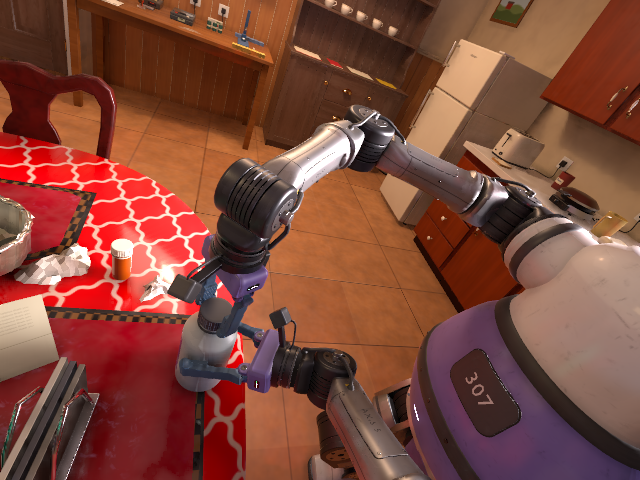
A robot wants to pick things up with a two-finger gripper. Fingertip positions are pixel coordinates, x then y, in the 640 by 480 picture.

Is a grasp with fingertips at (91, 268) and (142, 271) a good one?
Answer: No

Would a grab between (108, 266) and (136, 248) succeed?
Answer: Yes

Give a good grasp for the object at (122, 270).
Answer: [[104, 256], [138, 256]]

